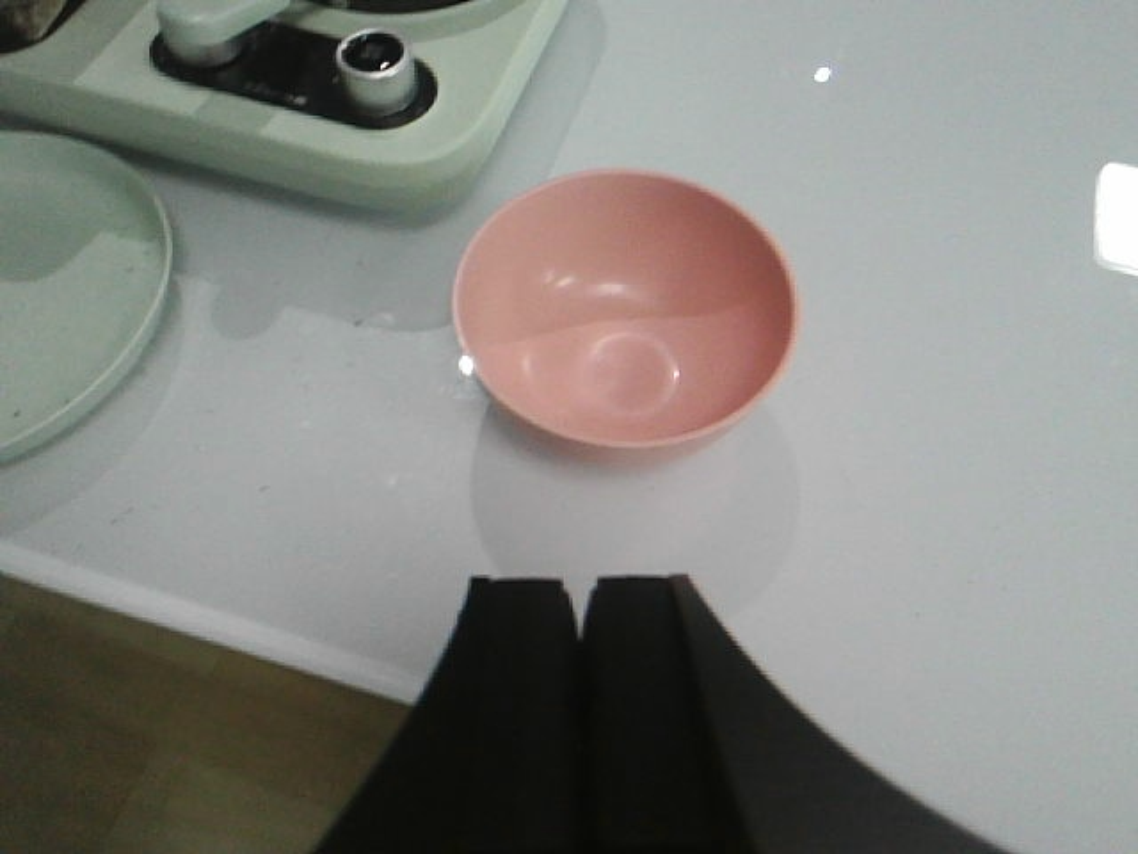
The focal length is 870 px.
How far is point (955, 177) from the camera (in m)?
0.464
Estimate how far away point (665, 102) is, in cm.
48.7
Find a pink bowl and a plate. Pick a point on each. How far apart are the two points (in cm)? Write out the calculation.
Pink bowl: at (626, 301), depth ≈ 39.6 cm
Plate: at (84, 226), depth ≈ 41.8 cm
Difference in the image plane ≈ 25.8 cm
Depth difference = 41.8 - 39.6 = 2.2 cm
Total distance = √(difference in the image plane² + depth difference²) = √(25.8² + 2.2²) = 25.9 cm
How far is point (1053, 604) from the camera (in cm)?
34.3
